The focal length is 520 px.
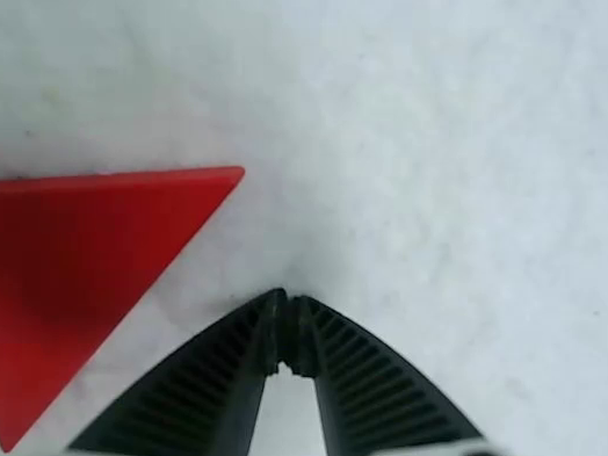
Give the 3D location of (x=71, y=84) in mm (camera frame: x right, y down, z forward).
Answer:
(-44, -27, 100)

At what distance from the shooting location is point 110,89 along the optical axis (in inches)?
3.94

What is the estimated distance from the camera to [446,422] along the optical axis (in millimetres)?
83

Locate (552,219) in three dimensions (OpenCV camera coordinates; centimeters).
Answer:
(5.0, -0.2, 10.4)

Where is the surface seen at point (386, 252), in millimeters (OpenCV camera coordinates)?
(17, 5, 110)

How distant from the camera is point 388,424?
0.274 feet

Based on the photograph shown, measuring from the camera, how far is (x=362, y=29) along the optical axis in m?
0.093

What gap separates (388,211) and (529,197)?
2.8cm

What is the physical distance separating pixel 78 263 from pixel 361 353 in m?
0.063

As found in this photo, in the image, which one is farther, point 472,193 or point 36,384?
point 36,384

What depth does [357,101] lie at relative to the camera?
0.098 m

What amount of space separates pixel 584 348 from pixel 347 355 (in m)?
0.057

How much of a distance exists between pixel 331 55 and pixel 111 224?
5.5 centimetres

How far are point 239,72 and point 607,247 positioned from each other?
8.1cm

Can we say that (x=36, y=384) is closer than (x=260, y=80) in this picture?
No

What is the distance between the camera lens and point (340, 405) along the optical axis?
87 millimetres

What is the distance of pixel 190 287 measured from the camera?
0.116 m

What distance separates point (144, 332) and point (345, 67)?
74 millimetres

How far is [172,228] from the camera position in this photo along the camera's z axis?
0.357 ft

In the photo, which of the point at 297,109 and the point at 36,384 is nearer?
the point at 297,109

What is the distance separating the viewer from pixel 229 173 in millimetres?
103
